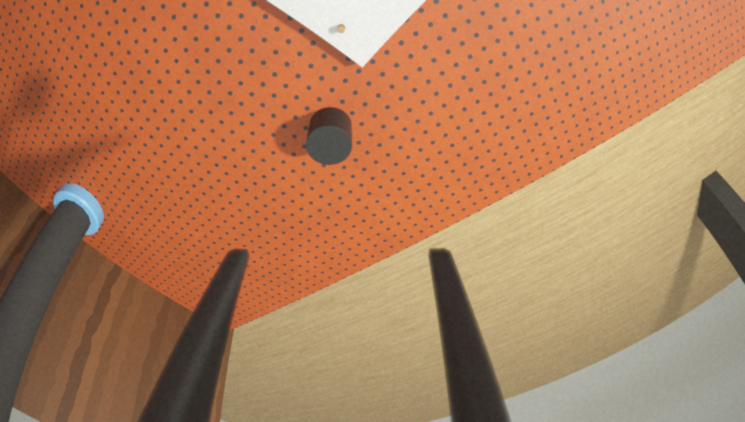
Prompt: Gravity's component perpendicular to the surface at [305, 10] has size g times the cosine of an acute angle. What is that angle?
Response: 0°.

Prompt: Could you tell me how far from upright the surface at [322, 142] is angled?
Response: 90°.

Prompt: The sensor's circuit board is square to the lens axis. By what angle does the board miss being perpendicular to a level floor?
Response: 47°.

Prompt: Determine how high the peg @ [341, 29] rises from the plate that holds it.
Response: 0.9 cm.

